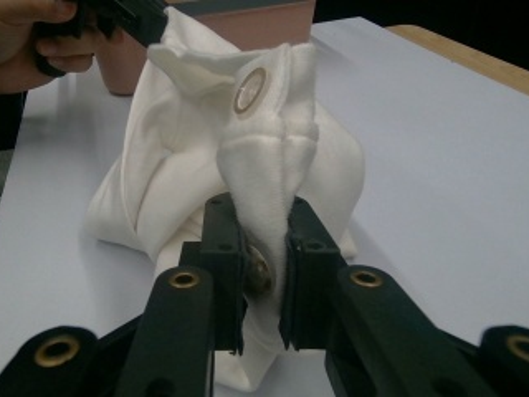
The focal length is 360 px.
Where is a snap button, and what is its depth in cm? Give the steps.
Position in the image: (248, 93)
Opposite edges: (238, 113), (261, 67)
Span in pixels = sqrt((261 - 238)^2 + (113 - 67)^2) = 51 px
True span: about 1.4 cm
Depth = focal length * true span / span in pixels = 360 * 1.4 / 51 = 9.9 cm
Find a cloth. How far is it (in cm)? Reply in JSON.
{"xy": [207, 144], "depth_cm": 15.7}
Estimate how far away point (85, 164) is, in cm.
30.7
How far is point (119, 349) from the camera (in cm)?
6.3
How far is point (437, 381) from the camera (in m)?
0.046
